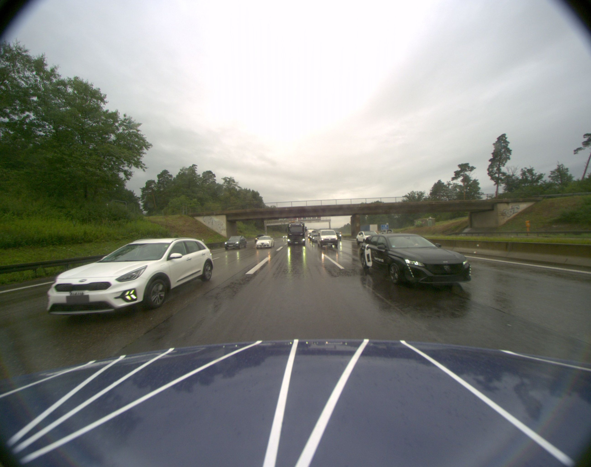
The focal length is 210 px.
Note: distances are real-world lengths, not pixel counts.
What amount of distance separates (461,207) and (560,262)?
36.2 m

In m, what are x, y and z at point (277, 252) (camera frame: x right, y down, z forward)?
(-1.73, 1.54, 18.70)

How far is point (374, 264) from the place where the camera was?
6890 millimetres

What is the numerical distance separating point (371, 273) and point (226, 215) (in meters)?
33.9

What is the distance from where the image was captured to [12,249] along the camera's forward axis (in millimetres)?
10399

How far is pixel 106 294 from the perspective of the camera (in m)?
3.92

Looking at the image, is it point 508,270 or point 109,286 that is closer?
point 109,286

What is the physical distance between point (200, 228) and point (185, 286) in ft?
100

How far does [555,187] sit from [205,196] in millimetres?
117039

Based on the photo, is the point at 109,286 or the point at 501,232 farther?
the point at 501,232

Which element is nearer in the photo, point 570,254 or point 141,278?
point 141,278

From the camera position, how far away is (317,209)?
37607 millimetres

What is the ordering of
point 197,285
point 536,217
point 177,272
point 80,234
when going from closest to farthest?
point 177,272, point 197,285, point 80,234, point 536,217

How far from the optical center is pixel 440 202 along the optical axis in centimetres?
3627

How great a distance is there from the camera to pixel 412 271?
5.47m

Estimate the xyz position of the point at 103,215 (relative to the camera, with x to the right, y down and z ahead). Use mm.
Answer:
(-16378, -1706, 17557)

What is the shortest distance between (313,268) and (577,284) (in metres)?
9.68

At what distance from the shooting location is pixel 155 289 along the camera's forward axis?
178 inches

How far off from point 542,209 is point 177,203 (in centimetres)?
7346

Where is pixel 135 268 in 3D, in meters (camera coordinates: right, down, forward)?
(-3.68, 0.75, 4.74)

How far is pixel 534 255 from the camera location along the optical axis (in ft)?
29.2

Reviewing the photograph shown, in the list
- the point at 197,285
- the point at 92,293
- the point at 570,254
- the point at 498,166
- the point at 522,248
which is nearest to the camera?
the point at 92,293

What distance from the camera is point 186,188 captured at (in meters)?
63.9
